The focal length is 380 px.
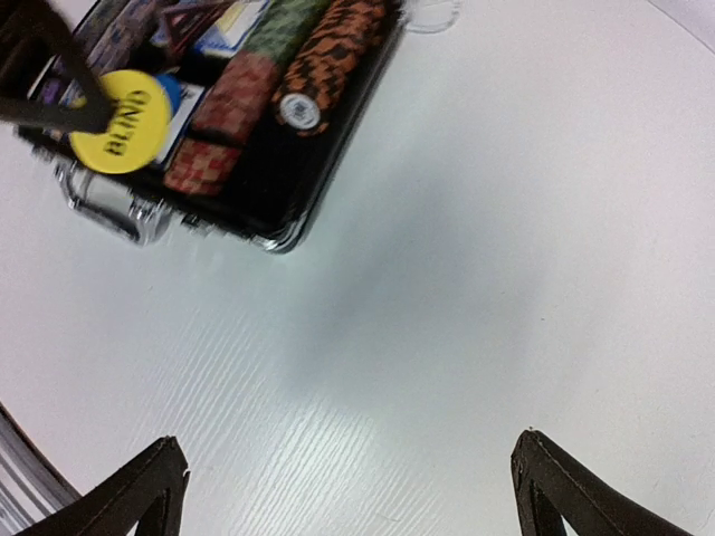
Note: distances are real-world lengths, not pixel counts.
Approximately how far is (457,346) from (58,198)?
338mm

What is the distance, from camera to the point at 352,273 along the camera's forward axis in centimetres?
23.8

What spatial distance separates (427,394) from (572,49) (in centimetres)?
30.5

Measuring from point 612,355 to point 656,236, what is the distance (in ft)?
0.328

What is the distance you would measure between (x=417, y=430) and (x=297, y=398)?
7.7 centimetres

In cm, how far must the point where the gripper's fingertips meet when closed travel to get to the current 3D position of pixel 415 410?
14.0

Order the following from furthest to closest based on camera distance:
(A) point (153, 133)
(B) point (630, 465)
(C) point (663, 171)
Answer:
(C) point (663, 171), (B) point (630, 465), (A) point (153, 133)

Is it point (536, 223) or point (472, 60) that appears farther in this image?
point (472, 60)

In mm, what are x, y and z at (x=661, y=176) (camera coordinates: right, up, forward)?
(253, 75, 234)

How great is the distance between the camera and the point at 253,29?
0.726ft

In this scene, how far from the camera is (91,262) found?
9.89 inches

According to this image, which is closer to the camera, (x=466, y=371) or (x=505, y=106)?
(x=466, y=371)

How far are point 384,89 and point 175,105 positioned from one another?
0.490 ft

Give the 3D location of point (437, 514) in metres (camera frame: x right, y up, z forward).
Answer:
(0.057, -0.160, 0.211)

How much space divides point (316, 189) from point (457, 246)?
95 millimetres

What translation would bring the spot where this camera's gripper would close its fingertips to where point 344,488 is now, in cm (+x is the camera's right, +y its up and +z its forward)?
(-0.2, -8.8, 12.4)

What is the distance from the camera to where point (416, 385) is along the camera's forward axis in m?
0.225

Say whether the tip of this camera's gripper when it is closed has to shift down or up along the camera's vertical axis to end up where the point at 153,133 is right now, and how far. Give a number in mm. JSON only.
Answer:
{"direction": "up", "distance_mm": 116}

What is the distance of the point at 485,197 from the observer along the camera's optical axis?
24.0 cm

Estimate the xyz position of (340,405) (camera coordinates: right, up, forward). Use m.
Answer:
(-0.006, -0.084, 0.226)

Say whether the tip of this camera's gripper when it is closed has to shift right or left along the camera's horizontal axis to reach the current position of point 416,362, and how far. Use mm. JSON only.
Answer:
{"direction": "right", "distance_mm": 41}

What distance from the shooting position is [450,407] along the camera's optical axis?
0.222 m

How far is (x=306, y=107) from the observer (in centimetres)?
22.1

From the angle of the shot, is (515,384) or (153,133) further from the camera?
(515,384)

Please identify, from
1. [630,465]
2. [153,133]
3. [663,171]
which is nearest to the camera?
[153,133]

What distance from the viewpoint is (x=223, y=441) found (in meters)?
0.227

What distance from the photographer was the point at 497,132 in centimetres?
24.7
